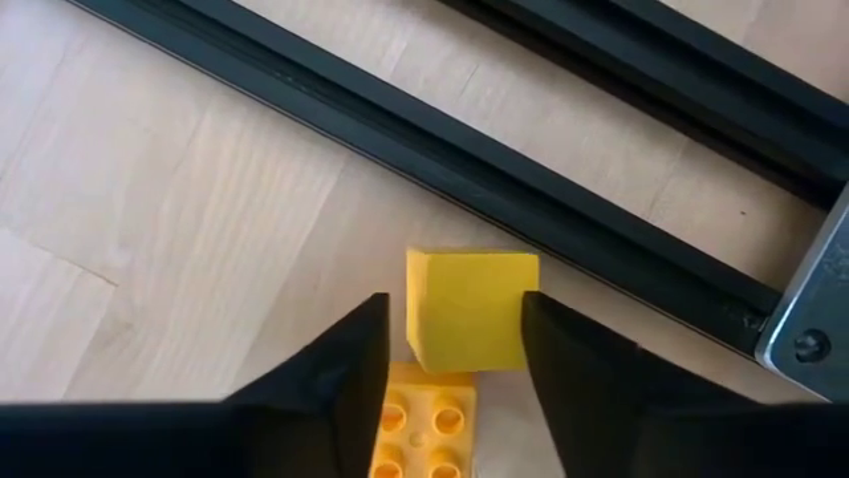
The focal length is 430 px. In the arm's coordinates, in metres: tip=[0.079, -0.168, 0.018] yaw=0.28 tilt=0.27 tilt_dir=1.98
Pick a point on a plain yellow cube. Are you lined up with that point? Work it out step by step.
Plain yellow cube: pixel (472, 312)
Going straight down, the gripper lands at: (467, 313)
Gap right in the picture: about 0.002 m
Gap up in the picture: about 0.002 m
Picture right, in the arm's axes = (cos(yaw), sin(yaw)) = (cos(0.28), sin(0.28)) = (0.961, 0.276)
Picture up, in the arm's axes = (-sin(yaw), cos(yaw)) = (-0.276, 0.961)
Move = gap right * picture right + gap up * picture up = 0.002 * (0.961, 0.276) + 0.002 * (-0.276, 0.961) = (0.001, 0.002) m
New position = tip + move = (0.079, -0.168) + (0.001, 0.002) = (0.080, -0.166) m
Length of the move = sqrt(0.001^2 + 0.002^2) = 0.002 m
Lined up (within 0.02 m)? 0.002 < 0.02, so yes
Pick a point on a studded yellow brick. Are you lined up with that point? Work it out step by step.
Studded yellow brick: pixel (423, 418)
Going straight down, the gripper lands at: (467, 313)
Gap right in the picture: about -0.012 m
Gap up in the picture: about -0.033 m
Picture right, in the arm's axes = (cos(yaw), sin(yaw)) = (cos(0.28), sin(0.28)) = (0.961, 0.276)
Picture up, in the arm's axes = (-sin(yaw), cos(yaw)) = (-0.276, 0.961)
Move = gap right * picture right + gap up * picture up = -0.012 * (0.961, 0.276) + (-0.033) * (-0.276, 0.961) = (-0.002, -0.035) m
New position = tip + move = (0.079, -0.168) + (-0.002, -0.035) = (0.077, -0.203) m
Length of the move = sqrt((-0.002)^2 + (-0.035)^2) = 0.035 m
Lined up (within 0.02 m)? 0.035 >= 0.02, so no
